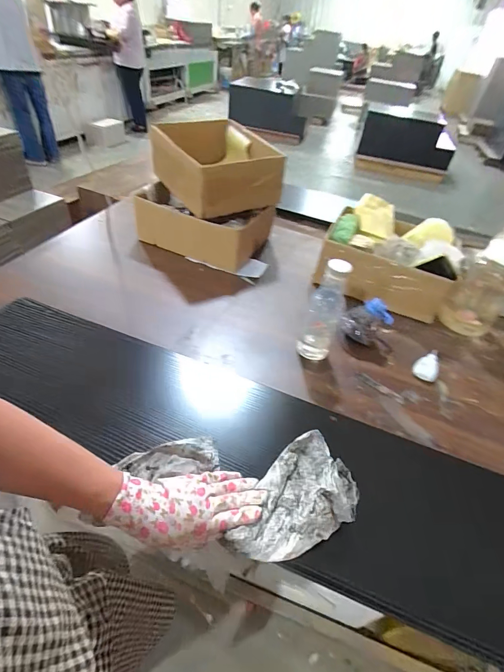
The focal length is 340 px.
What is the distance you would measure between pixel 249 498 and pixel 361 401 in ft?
1.01

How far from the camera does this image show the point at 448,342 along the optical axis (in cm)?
79.6

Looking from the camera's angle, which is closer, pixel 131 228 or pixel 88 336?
pixel 88 336

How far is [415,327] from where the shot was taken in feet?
2.74

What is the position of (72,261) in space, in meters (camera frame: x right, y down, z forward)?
(-0.466, -0.193, 0.894)

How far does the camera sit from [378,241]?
34.83 inches

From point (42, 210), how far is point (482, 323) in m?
1.74

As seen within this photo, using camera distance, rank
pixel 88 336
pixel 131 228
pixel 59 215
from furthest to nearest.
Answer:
1. pixel 59 215
2. pixel 131 228
3. pixel 88 336

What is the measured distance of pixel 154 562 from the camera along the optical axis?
1078mm

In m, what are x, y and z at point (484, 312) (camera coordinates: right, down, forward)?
(0.525, -0.053, 0.790)

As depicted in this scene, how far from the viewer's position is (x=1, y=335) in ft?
2.01

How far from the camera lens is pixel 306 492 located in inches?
18.09

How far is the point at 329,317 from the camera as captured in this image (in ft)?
2.13

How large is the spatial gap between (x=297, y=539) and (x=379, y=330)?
20.61 inches

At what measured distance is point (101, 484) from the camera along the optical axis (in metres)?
0.39

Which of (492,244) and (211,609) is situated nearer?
(492,244)

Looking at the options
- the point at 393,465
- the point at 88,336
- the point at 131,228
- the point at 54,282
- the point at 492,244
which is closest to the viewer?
the point at 393,465

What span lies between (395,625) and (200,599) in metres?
0.58

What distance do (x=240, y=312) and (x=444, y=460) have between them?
48.6 cm

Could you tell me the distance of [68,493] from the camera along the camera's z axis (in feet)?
1.21

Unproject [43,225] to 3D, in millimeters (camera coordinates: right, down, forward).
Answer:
(-893, -471, 1482)

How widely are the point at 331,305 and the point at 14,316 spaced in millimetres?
597

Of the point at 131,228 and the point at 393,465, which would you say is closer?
the point at 393,465
